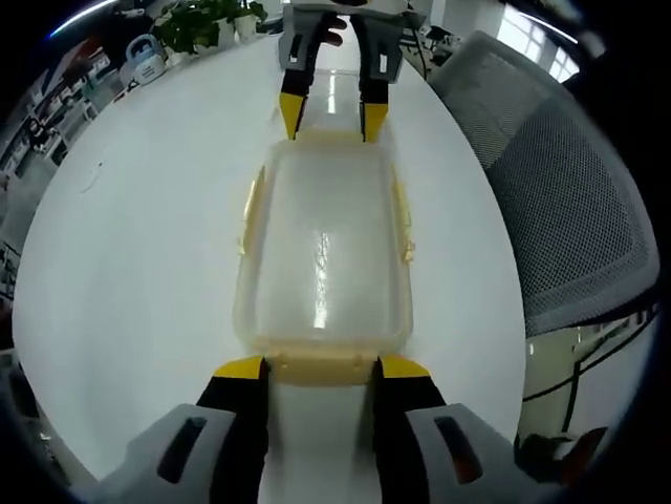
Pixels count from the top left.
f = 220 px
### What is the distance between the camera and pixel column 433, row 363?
Close to 123 millimeters.

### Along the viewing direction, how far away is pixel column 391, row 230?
It's about 155 millimeters away.

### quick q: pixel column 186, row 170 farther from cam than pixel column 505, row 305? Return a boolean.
true

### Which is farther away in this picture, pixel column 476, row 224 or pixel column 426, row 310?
Pixel column 476, row 224 is farther.

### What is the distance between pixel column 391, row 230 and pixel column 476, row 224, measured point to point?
87 millimeters or so.

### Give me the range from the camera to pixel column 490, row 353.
It's roughly 123 millimeters from the lens.

